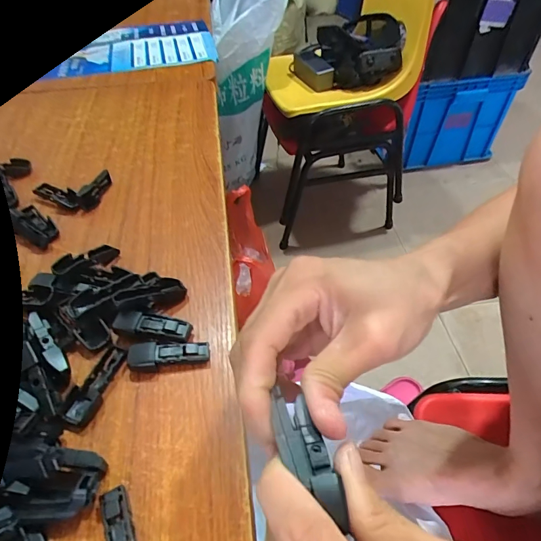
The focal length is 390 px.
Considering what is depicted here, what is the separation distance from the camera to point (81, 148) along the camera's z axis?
43.5 centimetres

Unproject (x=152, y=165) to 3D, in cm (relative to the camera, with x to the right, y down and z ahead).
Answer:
(-12.4, -11.1, 40.8)

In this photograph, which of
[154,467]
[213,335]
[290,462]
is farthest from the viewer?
[213,335]

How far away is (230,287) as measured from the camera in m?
0.292

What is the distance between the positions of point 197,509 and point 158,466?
0.032 m

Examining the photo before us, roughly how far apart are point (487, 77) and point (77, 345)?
4.630 ft

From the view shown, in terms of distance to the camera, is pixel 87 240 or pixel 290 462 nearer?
pixel 290 462

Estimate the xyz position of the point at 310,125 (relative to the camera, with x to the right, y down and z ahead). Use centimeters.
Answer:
(9.1, -33.3, 89.0)

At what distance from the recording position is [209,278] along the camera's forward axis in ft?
0.990

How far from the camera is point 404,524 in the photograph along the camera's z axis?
13.1 cm

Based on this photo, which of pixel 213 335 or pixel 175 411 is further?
pixel 213 335

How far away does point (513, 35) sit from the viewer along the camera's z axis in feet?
3.758

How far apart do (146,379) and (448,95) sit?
4.338 feet

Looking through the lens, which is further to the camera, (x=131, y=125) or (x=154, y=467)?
(x=131, y=125)

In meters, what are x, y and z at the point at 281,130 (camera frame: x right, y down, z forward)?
(0.028, -0.346, 0.954)

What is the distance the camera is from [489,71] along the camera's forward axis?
3.944 feet

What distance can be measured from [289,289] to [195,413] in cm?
11.3

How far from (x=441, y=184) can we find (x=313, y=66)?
2.232ft

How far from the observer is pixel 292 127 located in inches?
36.43

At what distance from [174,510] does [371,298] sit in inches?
5.85

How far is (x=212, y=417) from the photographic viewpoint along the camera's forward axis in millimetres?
230

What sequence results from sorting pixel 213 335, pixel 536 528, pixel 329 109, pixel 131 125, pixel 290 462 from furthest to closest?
1. pixel 329 109
2. pixel 131 125
3. pixel 536 528
4. pixel 213 335
5. pixel 290 462

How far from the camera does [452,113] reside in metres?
1.270
